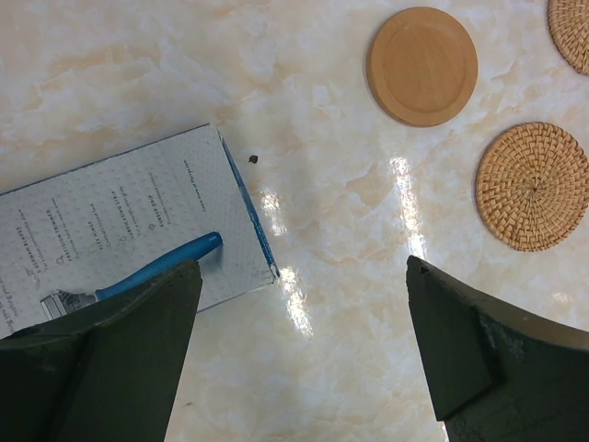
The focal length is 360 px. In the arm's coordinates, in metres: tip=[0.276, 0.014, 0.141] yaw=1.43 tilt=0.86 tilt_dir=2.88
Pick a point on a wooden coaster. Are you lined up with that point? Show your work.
Wooden coaster: pixel (421, 69)
Spot straight below the gripper: (279, 244)
Offset right in the picture ≈ 0.110 m
Offset up in the picture ≈ 0.134 m
Picture right, in the arm's axes = (cos(yaw), sin(yaw)) = (cos(1.43), sin(1.43)) = (0.140, 0.990)
Picture up, in the arm's axes = (-sin(yaw), cos(yaw)) = (-0.990, 0.140)
Move = offset right · picture right + offset up · picture up = 0.110 · (0.140, 0.990) + 0.134 · (-0.990, 0.140) = (-0.117, 0.128) m
New position = tip + move = (0.276, 0.014) + (-0.117, 0.128) = (0.159, 0.142) m
Length of the move = √((-0.117)² + 0.128²) = 0.173 m
Lined up (within 0.02 m)? 0.173 ≥ 0.02, so no
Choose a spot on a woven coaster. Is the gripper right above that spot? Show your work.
Woven coaster: pixel (532, 180)
Spot straight below the gripper: (279, 244)
Offset right in the picture ≈ 0.212 m
Offset up in the picture ≈ 0.050 m
Picture right, in the arm's axes = (cos(yaw), sin(yaw)) = (cos(1.43), sin(1.43)) = (0.140, 0.990)
Picture up, in the arm's axes = (-sin(yaw), cos(yaw)) = (-0.990, 0.140)
Move = offset right · picture right + offset up · picture up = 0.212 · (0.140, 0.990) + 0.050 · (-0.990, 0.140) = (-0.020, 0.217) m
New position = tip + move = (0.276, 0.014) + (-0.020, 0.217) = (0.256, 0.231) m
Length of the move = √((-0.020)² + 0.217²) = 0.218 m
Lined up (within 0.02 m)? 0.218 ≥ 0.02, so no
